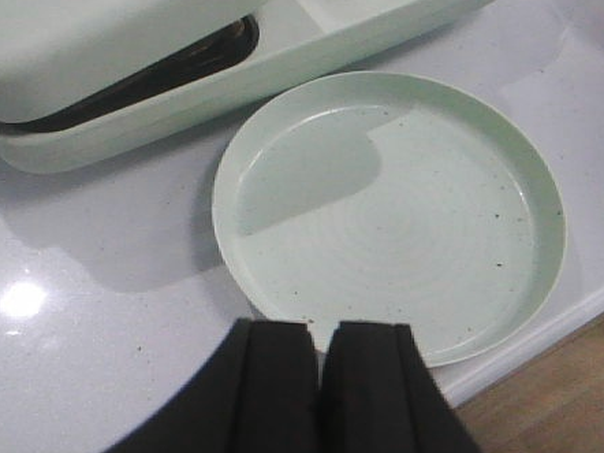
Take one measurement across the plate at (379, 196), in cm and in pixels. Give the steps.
Physical size ≈ 18.3 cm
Edges: (214, 194), (564, 238)
Size in pixels = √((564 - 214)² + (238 - 194)²) = 353 px
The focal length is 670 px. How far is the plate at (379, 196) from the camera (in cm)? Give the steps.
Depth = focal length · physical size / size in pixels = 670 · 18.3 / 353 = 34.7 cm
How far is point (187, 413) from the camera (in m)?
0.084
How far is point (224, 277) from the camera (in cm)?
34.3
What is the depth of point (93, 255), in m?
0.347
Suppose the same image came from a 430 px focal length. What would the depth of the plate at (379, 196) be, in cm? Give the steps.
Depth = focal length · physical size / size in pixels = 430 · 18.3 / 353 = 22.3 cm
